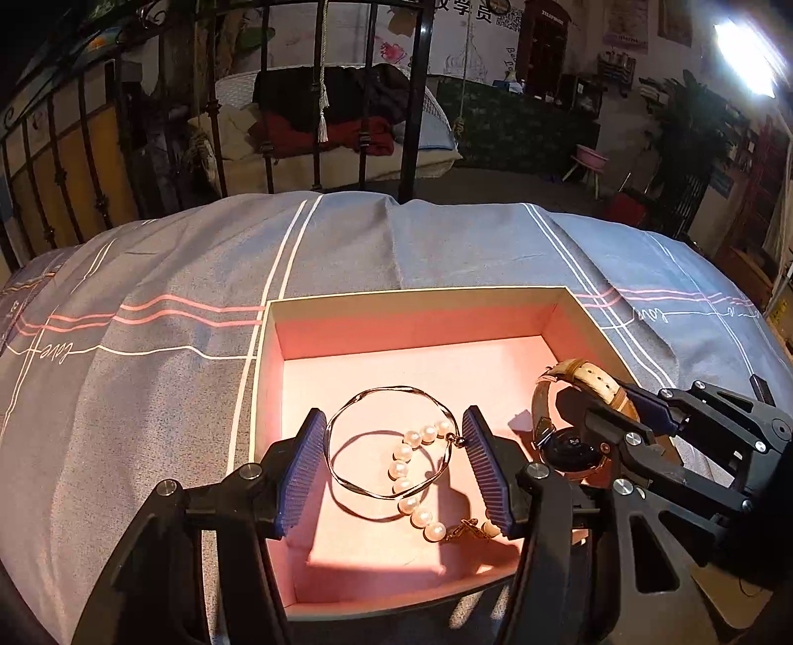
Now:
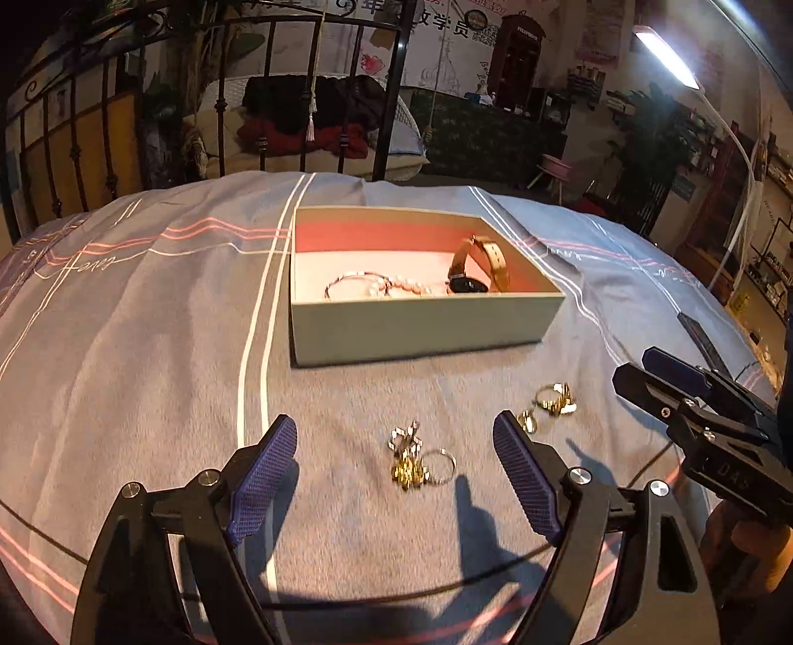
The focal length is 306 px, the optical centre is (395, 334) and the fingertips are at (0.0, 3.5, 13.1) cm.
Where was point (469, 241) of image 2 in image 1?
[564, 375]
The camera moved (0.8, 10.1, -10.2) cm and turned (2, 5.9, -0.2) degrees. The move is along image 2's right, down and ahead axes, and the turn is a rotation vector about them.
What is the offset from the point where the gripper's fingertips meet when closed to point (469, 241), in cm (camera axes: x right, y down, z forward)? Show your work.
In image 1: (564, 375)
Lens distortion: large, but it mostly cancels out here
With the camera's turn undone = (564, 375) rotated by (-2, -5.9, 0.2) degrees = (526, 384)
Parallax in y = 384 - 241 = 143 px
Pixels from centre = 384 - 334 = 50 px
Depth = (focal length · move down - pixels from centre · move ahead) / parallax = (306 · 10.1 - 50 · (-10.2)) / 143 = (3090.6 - (-510)) / 143 = 3600.6 / 143 = 25.2 cm
Right of the camera ≈ 6.4 cm
Down from the camera ≈ -8.1 cm
From the fingertips = (right, down, depth) - fingertips = (6.4, -8.1, 25.2) - (0.0, 3.5, 13.1) = (6.4, -11.6, 12.1) cm
If I closed now, would that point be between the fingertips? no
